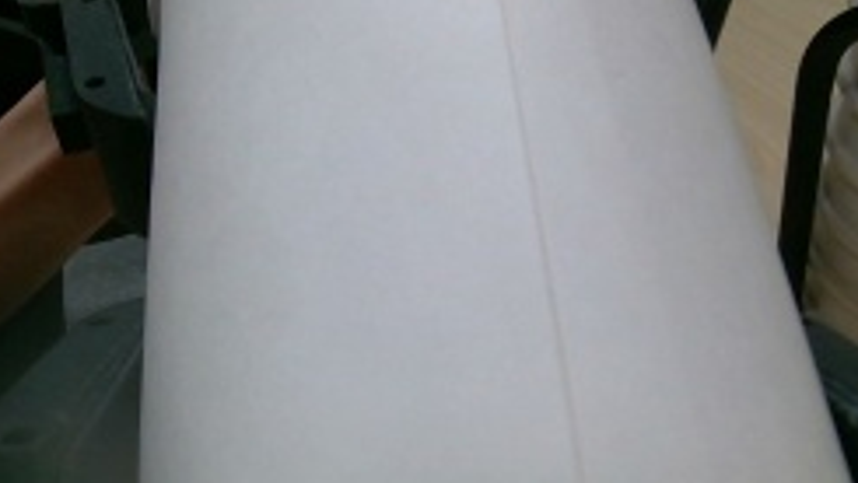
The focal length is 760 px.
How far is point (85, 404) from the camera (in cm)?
6.7
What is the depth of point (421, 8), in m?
0.07
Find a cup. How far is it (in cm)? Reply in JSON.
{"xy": [474, 316], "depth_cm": 5.4}
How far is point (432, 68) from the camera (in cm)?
6.2
